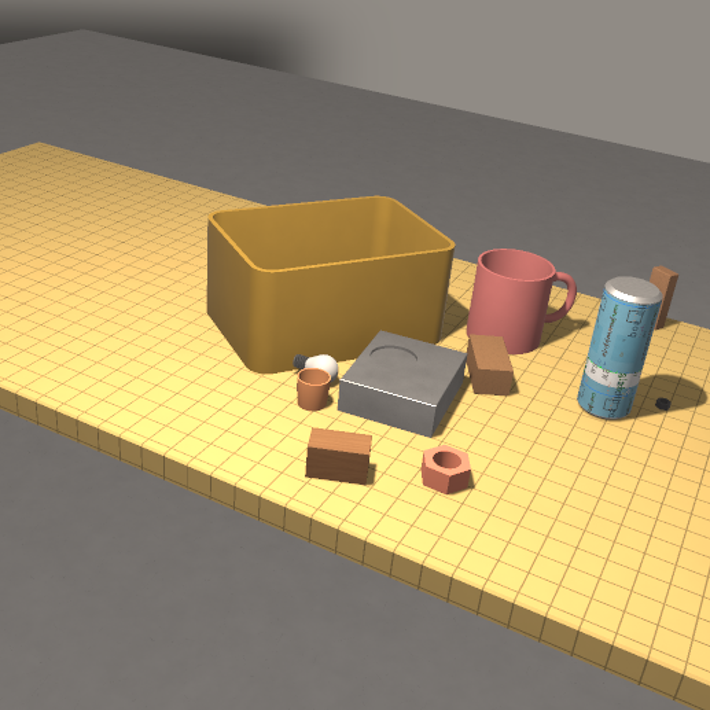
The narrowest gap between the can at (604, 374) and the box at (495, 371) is 68 mm.
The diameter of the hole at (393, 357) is 47 mm.
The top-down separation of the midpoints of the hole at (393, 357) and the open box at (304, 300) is 142 mm.
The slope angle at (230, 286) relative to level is 90 deg.
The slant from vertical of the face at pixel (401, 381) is 90 deg.
